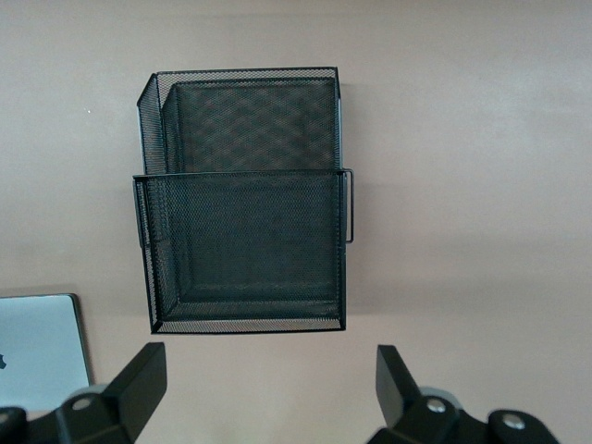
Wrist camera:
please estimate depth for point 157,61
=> 53.5 centimeters.
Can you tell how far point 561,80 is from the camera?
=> 53.0 centimeters.
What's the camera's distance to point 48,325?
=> 60.7 centimeters.
